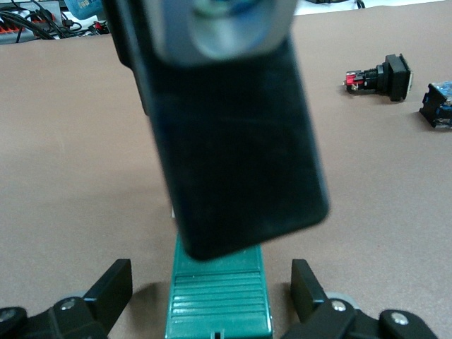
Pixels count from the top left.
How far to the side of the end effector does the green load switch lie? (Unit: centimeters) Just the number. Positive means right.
+0.7

